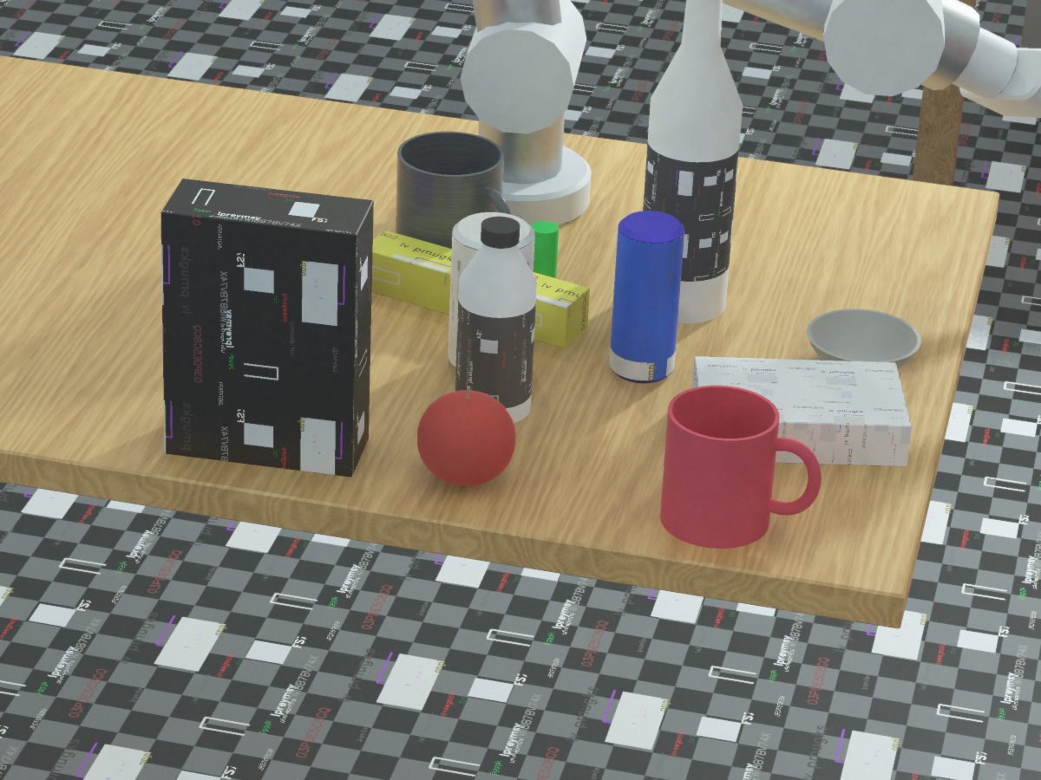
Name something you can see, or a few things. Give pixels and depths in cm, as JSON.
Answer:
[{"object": "box", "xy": [825, 405], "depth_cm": 242.0}, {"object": "can", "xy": [646, 296], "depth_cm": 247.1}]

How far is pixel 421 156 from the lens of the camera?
2684 mm

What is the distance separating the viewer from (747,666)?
3.355 metres

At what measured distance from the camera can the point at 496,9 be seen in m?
2.674

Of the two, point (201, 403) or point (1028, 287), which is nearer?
point (201, 403)

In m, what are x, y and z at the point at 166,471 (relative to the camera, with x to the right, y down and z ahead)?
(-0.270, 0.062, 2.363)

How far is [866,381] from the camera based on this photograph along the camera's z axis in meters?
2.456

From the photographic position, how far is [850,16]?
2.540 meters

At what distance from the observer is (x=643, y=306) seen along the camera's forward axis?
2475 millimetres

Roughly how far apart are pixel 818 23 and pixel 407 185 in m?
0.372

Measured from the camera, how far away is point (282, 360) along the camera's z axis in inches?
91.57

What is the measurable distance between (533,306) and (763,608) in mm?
1119

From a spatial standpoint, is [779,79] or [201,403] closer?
[201,403]

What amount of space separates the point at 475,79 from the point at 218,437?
19.04 inches

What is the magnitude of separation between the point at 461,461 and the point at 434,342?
25.6cm

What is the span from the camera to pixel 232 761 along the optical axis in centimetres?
316.6

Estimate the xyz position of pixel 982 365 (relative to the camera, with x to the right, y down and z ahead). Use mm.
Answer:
(593, -32, 3976)

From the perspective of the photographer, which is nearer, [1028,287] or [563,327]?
[563,327]
